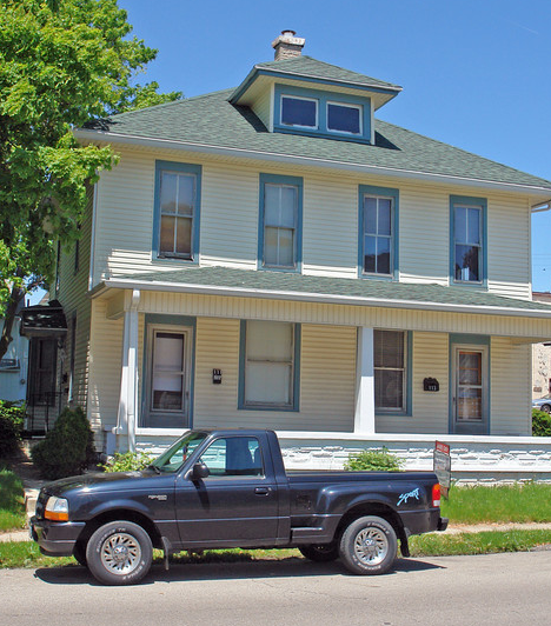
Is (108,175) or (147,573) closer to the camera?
(147,573)

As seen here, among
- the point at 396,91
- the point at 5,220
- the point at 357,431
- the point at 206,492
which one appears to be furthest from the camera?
the point at 396,91

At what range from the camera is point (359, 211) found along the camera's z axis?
20084mm

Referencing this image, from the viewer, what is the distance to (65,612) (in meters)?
8.43

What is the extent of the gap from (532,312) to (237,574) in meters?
10.0

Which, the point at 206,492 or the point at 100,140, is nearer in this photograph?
the point at 206,492

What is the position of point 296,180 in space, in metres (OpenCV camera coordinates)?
(0.44, -2.82, 19.70)

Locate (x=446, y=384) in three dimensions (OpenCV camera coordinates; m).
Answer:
(3.79, 1.57, 20.46)

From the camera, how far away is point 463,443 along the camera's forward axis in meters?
18.0

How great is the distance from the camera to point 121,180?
1858cm

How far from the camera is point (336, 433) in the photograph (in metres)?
17.2

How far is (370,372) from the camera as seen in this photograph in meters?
17.8

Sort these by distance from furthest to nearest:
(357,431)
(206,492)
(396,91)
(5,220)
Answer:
(396,91) > (357,431) > (5,220) > (206,492)

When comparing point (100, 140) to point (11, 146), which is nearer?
point (11, 146)

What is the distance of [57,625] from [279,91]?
14.9 m

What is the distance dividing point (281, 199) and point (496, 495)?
24.7 feet

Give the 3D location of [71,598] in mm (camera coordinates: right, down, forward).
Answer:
(-1949, 2727, 9105)

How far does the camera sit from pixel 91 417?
60.8 feet

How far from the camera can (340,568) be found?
442 inches

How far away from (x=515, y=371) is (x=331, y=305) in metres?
5.67

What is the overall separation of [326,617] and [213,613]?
3.34 feet

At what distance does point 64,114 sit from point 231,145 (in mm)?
4105

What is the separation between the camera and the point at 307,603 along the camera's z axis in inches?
358
